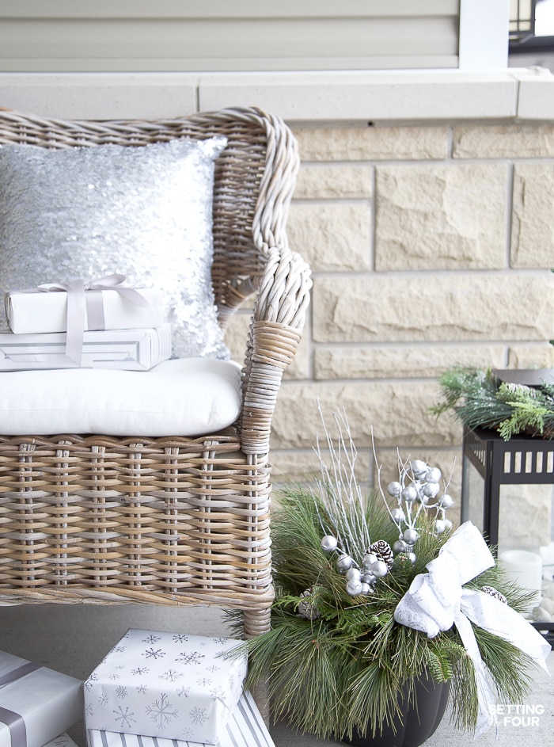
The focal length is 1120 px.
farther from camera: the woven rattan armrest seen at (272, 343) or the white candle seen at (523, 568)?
I'd go with the white candle.
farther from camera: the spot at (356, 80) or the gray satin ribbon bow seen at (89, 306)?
I'd go with the spot at (356, 80).
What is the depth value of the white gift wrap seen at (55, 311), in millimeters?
Approximately 1755 millimeters.
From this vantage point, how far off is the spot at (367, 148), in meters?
Close to 2.43 meters.
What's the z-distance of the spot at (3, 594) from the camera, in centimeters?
About 169 centimeters from the camera.
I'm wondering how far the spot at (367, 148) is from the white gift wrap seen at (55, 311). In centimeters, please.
I get 95 centimeters.
